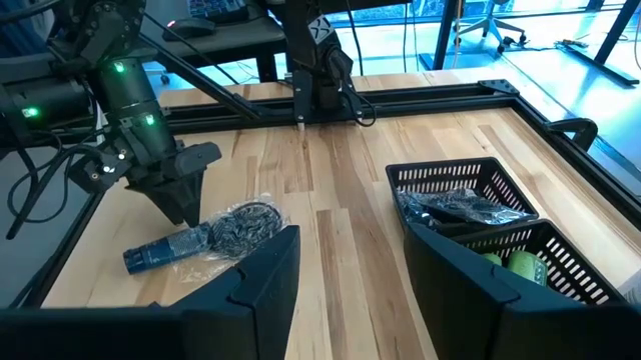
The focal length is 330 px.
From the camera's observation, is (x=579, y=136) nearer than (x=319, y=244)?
No

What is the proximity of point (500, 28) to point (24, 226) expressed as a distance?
3970 millimetres

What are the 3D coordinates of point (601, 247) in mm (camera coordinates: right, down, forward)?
(335, 82, 393)

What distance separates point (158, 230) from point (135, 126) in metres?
0.16

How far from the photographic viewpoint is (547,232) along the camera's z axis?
35.5 centimetres

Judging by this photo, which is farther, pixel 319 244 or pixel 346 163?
pixel 346 163

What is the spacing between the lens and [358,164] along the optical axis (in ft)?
1.71

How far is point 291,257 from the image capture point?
0.09 meters

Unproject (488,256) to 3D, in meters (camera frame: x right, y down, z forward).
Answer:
(0.177, 0.083, 0.356)

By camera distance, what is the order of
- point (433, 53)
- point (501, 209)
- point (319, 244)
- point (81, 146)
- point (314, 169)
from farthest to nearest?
point (433, 53) → point (314, 169) → point (319, 244) → point (501, 209) → point (81, 146)

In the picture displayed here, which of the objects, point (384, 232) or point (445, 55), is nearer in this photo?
point (384, 232)

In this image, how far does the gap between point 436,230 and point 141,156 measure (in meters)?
0.33

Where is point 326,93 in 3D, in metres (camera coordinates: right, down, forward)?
(-0.003, -0.159, 0.589)

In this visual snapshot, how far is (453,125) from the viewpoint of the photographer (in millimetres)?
597

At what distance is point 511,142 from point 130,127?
1.853ft

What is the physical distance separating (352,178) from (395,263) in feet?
0.52

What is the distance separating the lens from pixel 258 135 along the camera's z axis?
0.59 meters

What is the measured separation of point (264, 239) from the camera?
416mm

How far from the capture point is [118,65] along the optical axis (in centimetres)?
32.8

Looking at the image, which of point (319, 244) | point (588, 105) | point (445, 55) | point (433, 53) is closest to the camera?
point (319, 244)

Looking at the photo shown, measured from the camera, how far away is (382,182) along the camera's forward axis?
1.604 ft

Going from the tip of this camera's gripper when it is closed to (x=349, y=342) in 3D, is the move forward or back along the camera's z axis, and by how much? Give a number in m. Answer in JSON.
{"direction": "forward", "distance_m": 0.211}

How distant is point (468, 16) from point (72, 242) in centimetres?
375.3

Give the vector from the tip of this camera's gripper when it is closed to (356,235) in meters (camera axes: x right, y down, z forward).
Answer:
(0.026, 0.052, 0.308)

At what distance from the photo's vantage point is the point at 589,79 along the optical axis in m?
2.54

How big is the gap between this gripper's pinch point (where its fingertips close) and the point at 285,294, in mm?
36

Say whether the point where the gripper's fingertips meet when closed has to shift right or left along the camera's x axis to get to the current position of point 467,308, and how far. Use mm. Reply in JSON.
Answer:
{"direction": "right", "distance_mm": 19}
